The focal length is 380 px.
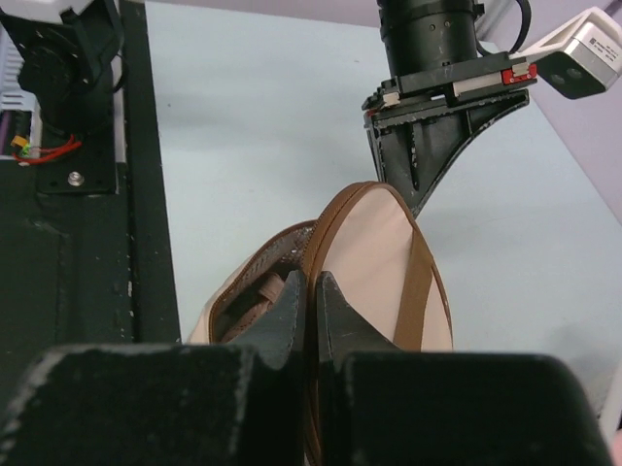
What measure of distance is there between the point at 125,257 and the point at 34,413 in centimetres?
36.7

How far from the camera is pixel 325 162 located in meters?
0.50

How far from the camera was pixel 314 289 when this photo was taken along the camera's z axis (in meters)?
0.12

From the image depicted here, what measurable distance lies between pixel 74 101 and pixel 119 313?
214 millimetres

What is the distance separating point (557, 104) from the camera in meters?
0.70

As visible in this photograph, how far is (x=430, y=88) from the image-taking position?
23.2 centimetres

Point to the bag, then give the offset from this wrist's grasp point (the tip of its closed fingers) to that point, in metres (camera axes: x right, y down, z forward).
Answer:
(374, 251), offset (0.031, -0.009, 0.040)

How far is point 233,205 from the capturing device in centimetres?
43.1

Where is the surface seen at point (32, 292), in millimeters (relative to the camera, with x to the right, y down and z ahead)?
(-244, 50, 325)

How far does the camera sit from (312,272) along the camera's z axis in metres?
0.14

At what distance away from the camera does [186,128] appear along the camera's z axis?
465 mm

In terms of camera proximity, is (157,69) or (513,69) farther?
(157,69)

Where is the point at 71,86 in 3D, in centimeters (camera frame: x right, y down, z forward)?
(-22.5, -13.7, 34.6)

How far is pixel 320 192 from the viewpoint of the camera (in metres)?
0.48

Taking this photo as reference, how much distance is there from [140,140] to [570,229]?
2.026 feet

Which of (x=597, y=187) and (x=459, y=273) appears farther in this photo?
(x=597, y=187)

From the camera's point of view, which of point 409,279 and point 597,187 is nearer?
point 409,279

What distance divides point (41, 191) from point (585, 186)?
0.78 m
